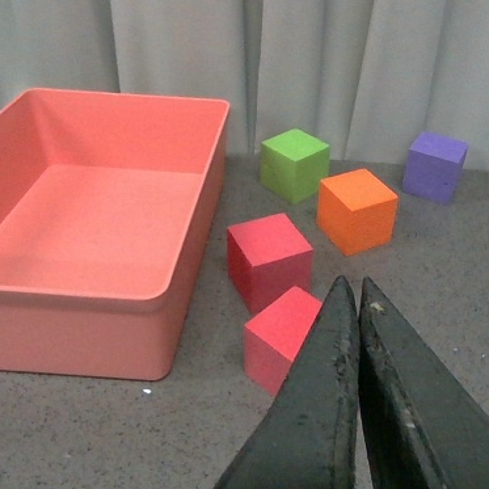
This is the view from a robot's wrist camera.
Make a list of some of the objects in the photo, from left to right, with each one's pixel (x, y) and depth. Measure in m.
pink cube: [268, 256], 0.449 m
pink cube: [275, 336], 0.377 m
green cube: [294, 163], 0.595 m
orange cube: [355, 210], 0.518 m
purple cube: [433, 169], 0.630 m

